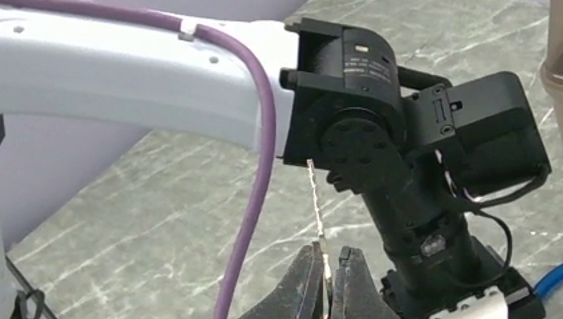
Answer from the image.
What is the depth value of the spot at pixel <493, 44>?
A) 1272 mm
B) 3734 mm
C) 2179 mm
D) 742 mm
-> D
Which is the closer of the two, the spot at pixel <90, 75> or the spot at pixel <158, 282>?
A) the spot at pixel <90, 75>
B) the spot at pixel <158, 282>
-> A
closest to cam between the spot at pixel <146, 228> and the spot at pixel <203, 126>?
A) the spot at pixel <203, 126>
B) the spot at pixel <146, 228>
-> A
Tell me the distance between the spot at pixel <146, 228> and the spot at pixel <90, 75>.
A) 472 mm
B) 699 mm
-> A
I want to know how far the spot at pixel <534, 87> is from the camera.
A) 287 mm
B) 435 mm
C) 659 mm
D) 189 mm
-> C
